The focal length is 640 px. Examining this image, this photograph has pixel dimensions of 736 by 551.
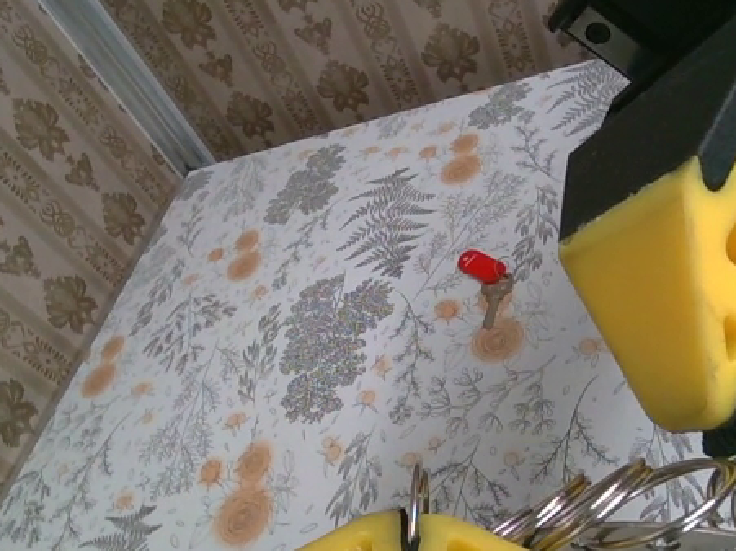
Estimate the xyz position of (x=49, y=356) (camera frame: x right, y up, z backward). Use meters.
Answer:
(-0.338, -0.086, -0.684)

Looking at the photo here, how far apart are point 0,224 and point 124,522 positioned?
0.352 meters

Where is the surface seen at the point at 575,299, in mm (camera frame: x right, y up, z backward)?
(149, -17, -448)

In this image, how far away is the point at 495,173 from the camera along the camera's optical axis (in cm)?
58.6

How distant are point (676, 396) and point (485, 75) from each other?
704 millimetres

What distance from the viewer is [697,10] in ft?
0.413

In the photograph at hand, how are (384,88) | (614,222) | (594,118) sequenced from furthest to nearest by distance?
(384,88) → (594,118) → (614,222)

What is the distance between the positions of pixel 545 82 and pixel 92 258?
1.783ft

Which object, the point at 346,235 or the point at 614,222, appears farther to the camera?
the point at 346,235

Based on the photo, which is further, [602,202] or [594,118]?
[594,118]

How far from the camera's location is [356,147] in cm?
72.6

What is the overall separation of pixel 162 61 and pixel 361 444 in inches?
23.73

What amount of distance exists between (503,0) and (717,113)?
0.653 m

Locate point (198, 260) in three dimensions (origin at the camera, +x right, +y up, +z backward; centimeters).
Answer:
(-18.5, 1.6, -70.7)

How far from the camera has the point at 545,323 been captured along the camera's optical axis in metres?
0.444

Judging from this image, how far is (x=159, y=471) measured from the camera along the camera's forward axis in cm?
50.9

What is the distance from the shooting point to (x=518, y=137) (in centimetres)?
60.8

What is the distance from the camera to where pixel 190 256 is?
719 millimetres

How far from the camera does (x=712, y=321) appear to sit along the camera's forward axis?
0.089 meters

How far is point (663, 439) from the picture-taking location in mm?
351

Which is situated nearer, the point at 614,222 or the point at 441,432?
the point at 614,222

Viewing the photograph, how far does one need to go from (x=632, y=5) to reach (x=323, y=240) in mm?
506

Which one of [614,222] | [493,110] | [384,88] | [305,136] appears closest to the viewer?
[614,222]
